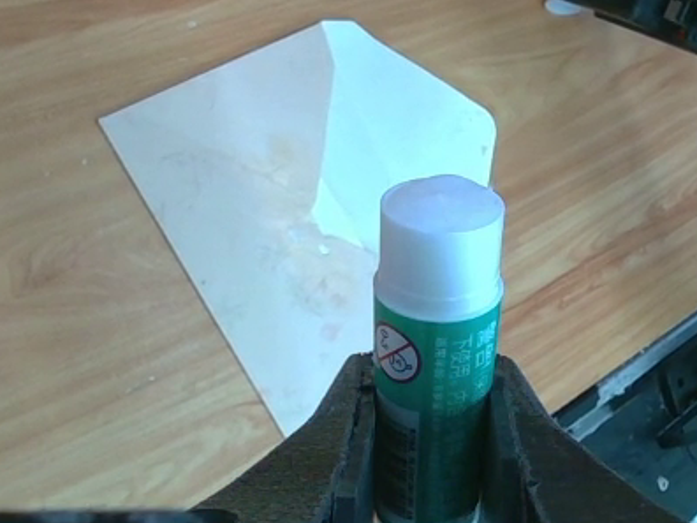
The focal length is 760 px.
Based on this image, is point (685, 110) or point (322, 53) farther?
point (685, 110)

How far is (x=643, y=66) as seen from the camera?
0.472 metres

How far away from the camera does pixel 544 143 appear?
43.0cm

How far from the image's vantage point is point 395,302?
10.7 centimetres

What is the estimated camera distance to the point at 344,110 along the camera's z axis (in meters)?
0.368

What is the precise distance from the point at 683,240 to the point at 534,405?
41.9 centimetres

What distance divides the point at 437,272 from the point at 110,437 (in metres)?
0.247

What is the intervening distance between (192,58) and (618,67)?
267 mm

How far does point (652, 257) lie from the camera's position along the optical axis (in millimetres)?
467

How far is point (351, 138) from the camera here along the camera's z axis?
1.212 feet

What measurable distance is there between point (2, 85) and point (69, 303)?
0.086 metres

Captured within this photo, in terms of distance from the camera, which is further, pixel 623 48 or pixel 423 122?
pixel 623 48

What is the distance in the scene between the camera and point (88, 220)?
316 mm

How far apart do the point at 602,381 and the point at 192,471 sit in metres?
0.246

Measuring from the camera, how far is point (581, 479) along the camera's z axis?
0.279 feet

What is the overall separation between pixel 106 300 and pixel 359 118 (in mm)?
143

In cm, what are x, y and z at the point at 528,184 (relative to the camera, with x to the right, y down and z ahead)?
(10.3, -4.4, 42.3)

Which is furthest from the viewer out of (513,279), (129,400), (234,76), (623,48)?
(623,48)

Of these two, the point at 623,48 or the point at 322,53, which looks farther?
the point at 623,48

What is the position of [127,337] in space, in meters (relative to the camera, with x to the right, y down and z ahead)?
(-0.088, 0.031, 0.321)

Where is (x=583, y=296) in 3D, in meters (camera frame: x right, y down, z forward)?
(0.140, 0.021, 0.438)

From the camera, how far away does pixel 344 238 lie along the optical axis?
1.194 ft

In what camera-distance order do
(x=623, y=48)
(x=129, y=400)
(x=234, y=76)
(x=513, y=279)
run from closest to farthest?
(x=129, y=400), (x=234, y=76), (x=513, y=279), (x=623, y=48)
